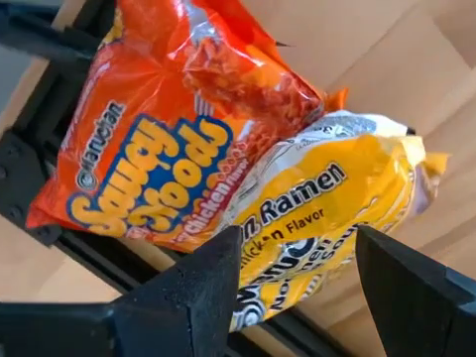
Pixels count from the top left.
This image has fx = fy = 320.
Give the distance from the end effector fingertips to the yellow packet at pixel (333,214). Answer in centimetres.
Approximately 2.0 cm.
